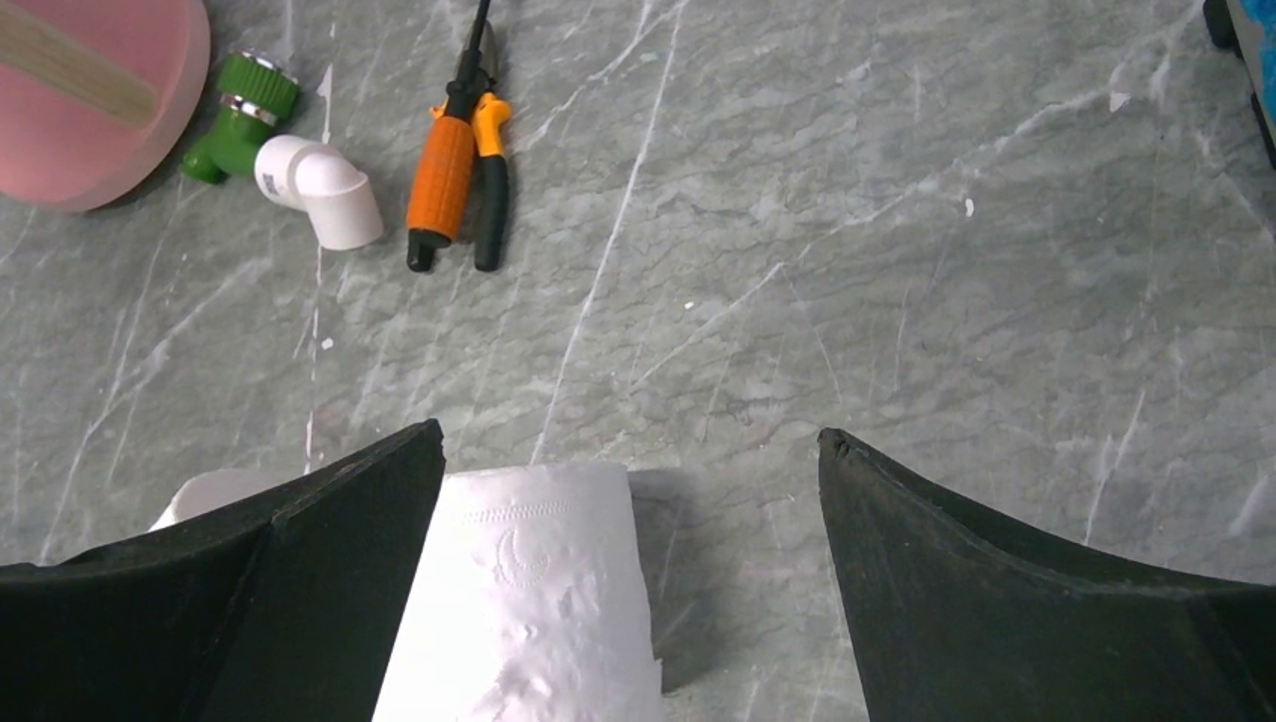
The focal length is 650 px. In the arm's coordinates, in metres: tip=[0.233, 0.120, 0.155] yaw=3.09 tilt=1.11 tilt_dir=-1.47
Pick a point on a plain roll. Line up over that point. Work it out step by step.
Plain roll: at (524, 627)
Spot straight below the gripper: (736, 469)
Error right in the picture ≈ -0.049 m
Error up in the picture ≈ -0.052 m
Picture right, in the arm's axes = (cos(yaw), sin(yaw)) = (cos(3.09), sin(3.09)) = (-0.999, 0.052)
Picture up, in the arm's axes = (-sin(yaw), cos(yaw)) = (-0.052, -0.999)
Move = error right × picture right + error up × picture up = -0.049 × (-0.999, 0.052) + (-0.052) × (-0.052, -0.999) = (0.052, 0.049) m
New position = tip + move = (0.233, 0.120) + (0.052, 0.049) = (0.285, 0.169) m
Length of the move = √(0.052² + 0.049²) = 0.071 m
Already lined up (within 0.02 m)? 0.071 ≥ 0.02, so no
